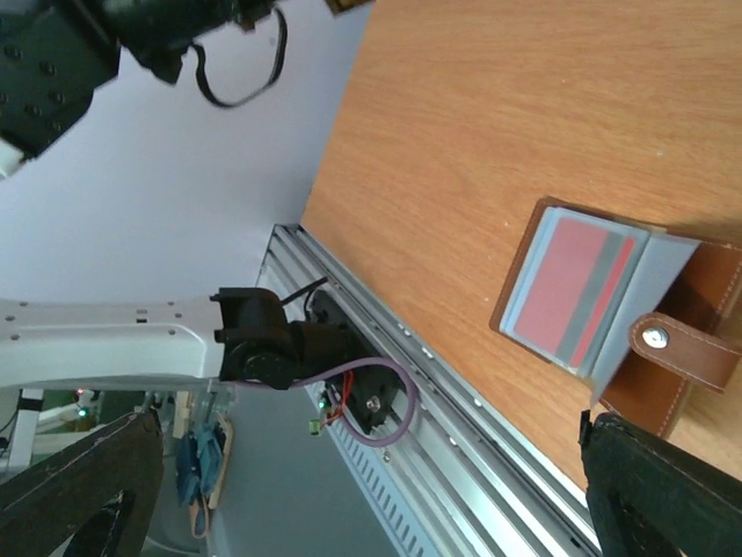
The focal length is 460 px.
**Question:** To centre the red card seen at (576, 296) by extending the frame, which side should I extend, left or right?
**Answer:** right

**Question:** If I pad the canvas so the red card seen at (576, 296) ends up centred, which side needs the extra padding, left or right?
**Answer:** right

**Question:** Pulling the card holder seen at (685, 354) to centre it in the picture: is the leading edge its left or right side?
**Answer:** left

